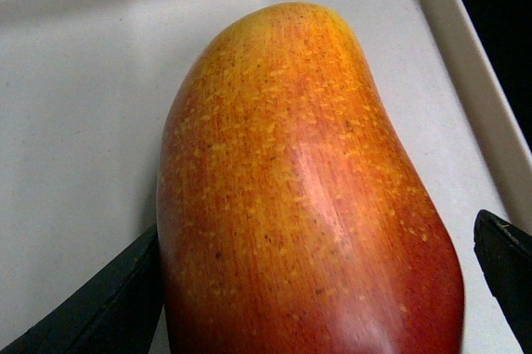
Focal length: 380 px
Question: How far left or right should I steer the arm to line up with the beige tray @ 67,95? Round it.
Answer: 8 centimeters left

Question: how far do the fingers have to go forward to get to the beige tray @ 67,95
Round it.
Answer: ~4 centimeters

